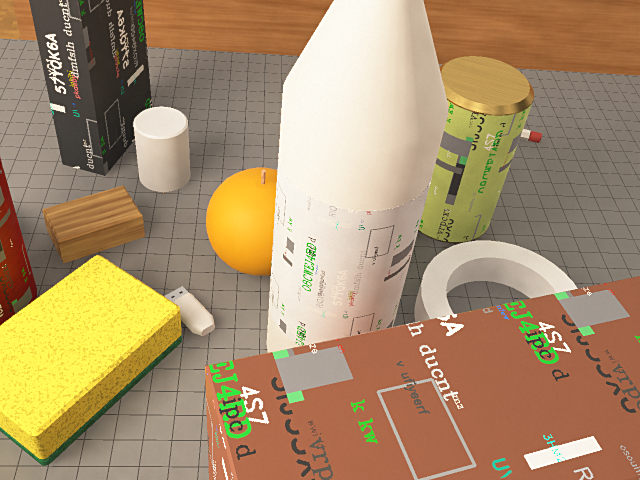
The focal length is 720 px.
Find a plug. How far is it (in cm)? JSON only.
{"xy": [192, 312], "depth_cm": 45.6}
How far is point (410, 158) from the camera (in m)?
0.31
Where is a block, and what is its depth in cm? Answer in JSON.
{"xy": [93, 223], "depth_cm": 48.6}
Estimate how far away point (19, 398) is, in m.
0.38
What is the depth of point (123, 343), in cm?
40.6
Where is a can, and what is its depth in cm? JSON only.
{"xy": [474, 146], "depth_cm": 46.9}
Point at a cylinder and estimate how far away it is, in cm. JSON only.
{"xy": [162, 148], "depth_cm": 51.7}
